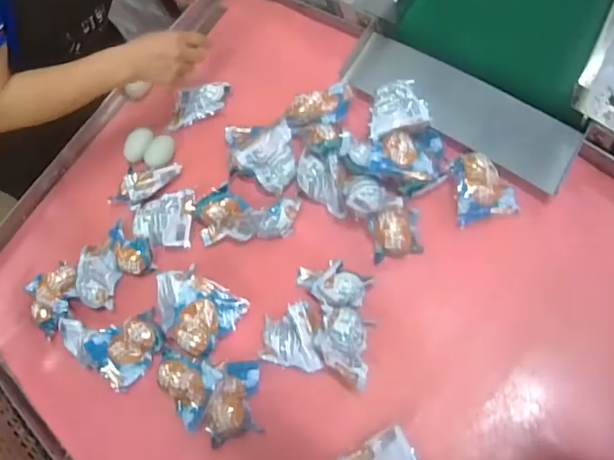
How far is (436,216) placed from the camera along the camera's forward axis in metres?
0.751

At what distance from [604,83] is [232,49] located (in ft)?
2.019

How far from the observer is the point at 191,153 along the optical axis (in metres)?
0.870

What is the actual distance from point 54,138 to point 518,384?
819 mm

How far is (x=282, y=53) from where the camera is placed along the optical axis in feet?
2.950

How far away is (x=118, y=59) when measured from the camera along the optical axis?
71.6cm

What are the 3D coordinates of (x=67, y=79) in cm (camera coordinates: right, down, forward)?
(-32.4, -20.9, 69.2)

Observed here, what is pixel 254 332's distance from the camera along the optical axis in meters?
0.728

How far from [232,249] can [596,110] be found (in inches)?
22.28

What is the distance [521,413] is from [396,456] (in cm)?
17.2

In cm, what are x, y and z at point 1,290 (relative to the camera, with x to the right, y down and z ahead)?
(-53.7, 11.6, 88.1)

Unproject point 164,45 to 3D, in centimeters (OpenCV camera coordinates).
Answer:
(-19.8, -26.5, 74.6)

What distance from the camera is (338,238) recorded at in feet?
2.513

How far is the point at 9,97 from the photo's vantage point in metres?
0.663

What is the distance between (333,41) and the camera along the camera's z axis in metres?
0.888

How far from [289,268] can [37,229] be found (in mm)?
467

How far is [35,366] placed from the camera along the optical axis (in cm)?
79.2
